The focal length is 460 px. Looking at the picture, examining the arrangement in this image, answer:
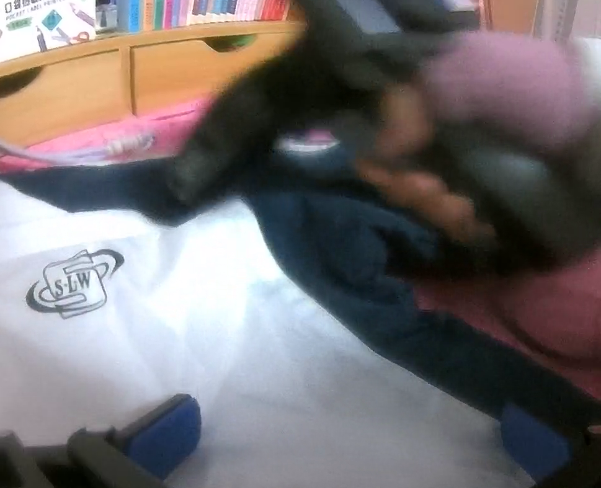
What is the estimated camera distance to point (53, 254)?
0.632ft

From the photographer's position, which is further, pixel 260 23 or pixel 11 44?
pixel 260 23

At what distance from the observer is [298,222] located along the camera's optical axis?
20.3 centimetres

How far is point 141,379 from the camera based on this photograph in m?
0.144

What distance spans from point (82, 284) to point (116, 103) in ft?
0.972

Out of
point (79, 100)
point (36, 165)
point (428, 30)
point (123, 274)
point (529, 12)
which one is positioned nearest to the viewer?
point (428, 30)

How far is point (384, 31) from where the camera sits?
12.8 centimetres

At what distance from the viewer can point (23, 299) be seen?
16.9 centimetres

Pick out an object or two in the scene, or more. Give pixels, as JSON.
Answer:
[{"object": "white shirt", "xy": [169, 338]}]

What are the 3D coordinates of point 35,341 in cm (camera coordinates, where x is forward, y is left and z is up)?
(15.2, 10.1, -3.3)

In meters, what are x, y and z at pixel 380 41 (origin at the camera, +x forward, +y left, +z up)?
(0.126, -0.022, 0.060)

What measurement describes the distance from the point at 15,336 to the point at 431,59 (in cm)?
17.5

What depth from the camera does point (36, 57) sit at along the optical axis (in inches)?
13.55

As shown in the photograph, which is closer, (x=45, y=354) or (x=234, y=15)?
(x=45, y=354)

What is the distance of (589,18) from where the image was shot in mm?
450

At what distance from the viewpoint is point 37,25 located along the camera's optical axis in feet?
1.095

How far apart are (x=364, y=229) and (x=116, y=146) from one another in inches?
9.78

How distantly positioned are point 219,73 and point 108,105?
126 millimetres
